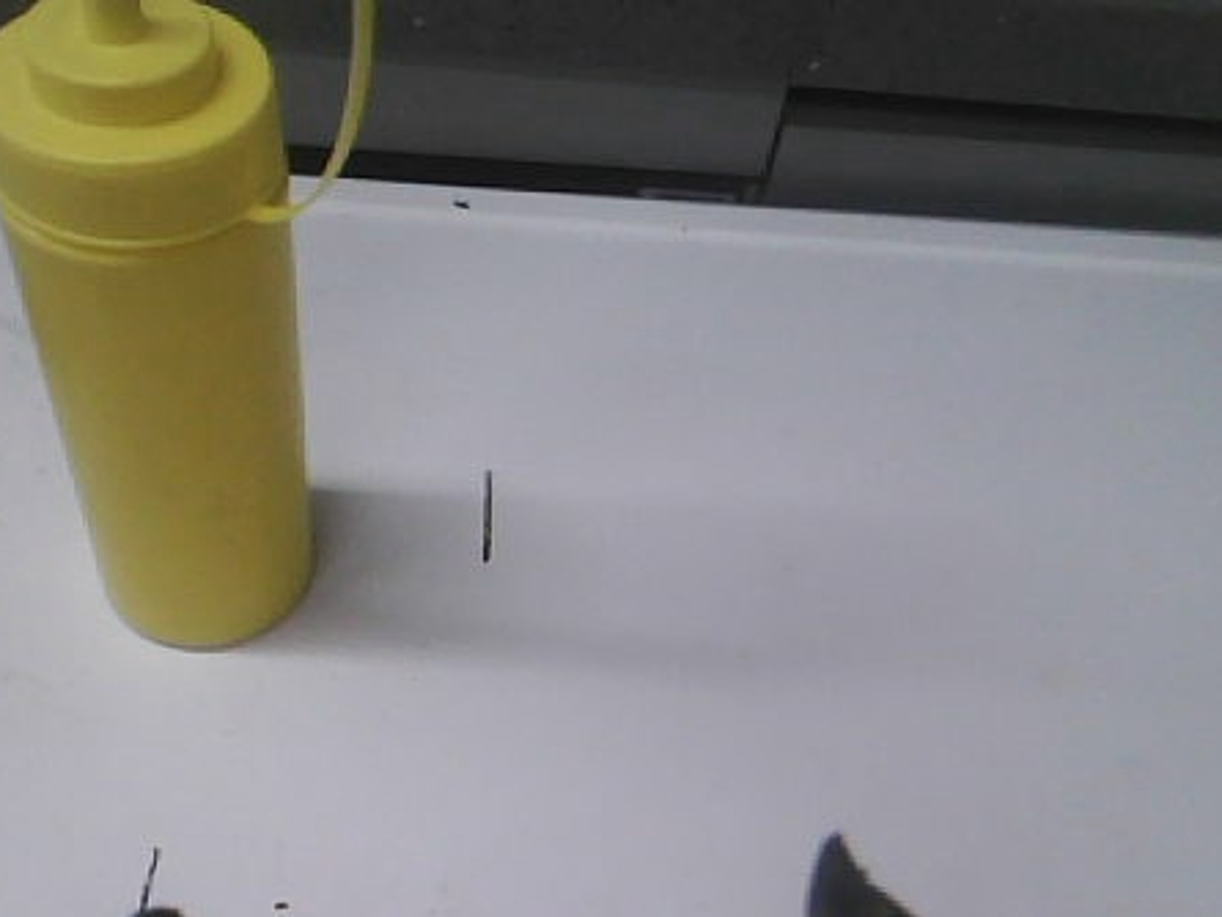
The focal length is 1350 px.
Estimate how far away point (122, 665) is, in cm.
38.6
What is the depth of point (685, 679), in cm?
39.8
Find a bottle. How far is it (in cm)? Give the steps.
Position in the image: (155, 330)
Edge pixels: (39, 346), (296, 286)
Span in the image = sqrt((296 - 39)^2 + (346 - 286)^2) = 264 px
Actual span: about 5.8 cm
Distance from the camera = focal length * actual span / span in the image = 1350 * 5.8 / 264 = 29.7 cm
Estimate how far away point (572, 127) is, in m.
0.51
